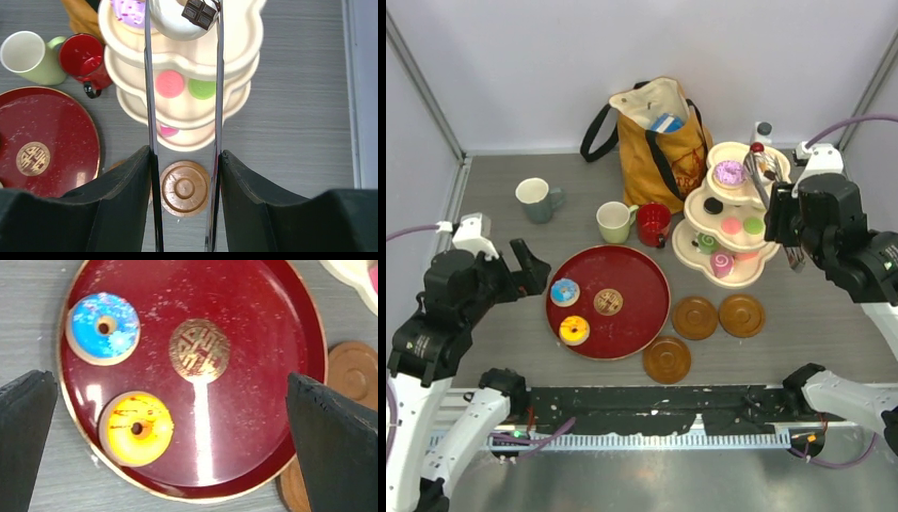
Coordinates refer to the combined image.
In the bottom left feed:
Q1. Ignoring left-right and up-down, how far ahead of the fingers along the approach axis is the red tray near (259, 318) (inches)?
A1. 9.0 inches

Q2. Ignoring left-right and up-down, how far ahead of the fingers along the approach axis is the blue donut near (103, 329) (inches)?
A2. 6.8 inches

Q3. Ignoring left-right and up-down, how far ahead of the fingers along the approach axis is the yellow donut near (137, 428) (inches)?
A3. 3.8 inches

